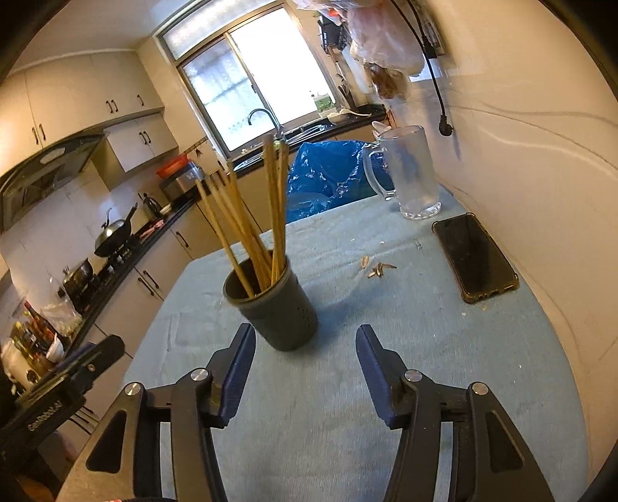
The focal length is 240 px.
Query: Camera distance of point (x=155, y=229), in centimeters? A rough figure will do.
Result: The camera is 128 cm from point (x=155, y=229).
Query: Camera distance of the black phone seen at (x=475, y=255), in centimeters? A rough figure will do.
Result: The camera is 25 cm from the black phone seen at (x=475, y=255).
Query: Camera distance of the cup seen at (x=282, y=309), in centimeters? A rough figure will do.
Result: The camera is 24 cm from the cup seen at (x=282, y=309).
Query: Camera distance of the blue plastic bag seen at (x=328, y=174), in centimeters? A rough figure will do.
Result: The camera is 75 cm from the blue plastic bag seen at (x=328, y=174).
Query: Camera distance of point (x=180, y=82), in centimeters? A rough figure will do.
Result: The camera is 141 cm from point (x=180, y=82).
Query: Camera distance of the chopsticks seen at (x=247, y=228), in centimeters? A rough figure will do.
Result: The camera is 27 cm from the chopsticks seen at (x=247, y=228).
